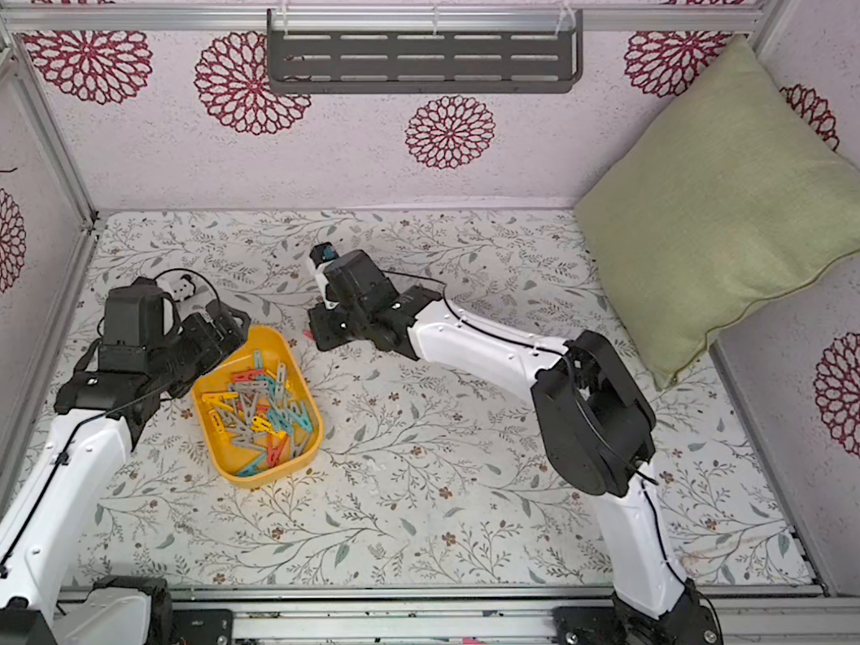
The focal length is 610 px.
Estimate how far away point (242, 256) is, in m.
1.176
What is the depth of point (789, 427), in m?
0.935
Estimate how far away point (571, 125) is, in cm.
114.7
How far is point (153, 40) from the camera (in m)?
0.992
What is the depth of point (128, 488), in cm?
88.7
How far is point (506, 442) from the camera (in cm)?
93.4
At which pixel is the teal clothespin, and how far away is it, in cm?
(281, 412), 94.0 cm
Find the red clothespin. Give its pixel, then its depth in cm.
(277, 447), 91.3 cm
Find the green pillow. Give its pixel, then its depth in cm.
(726, 202), 87.5 cm
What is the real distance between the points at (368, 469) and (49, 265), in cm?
71.2
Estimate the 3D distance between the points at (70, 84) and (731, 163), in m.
1.070
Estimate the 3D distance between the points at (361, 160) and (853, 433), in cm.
87.9
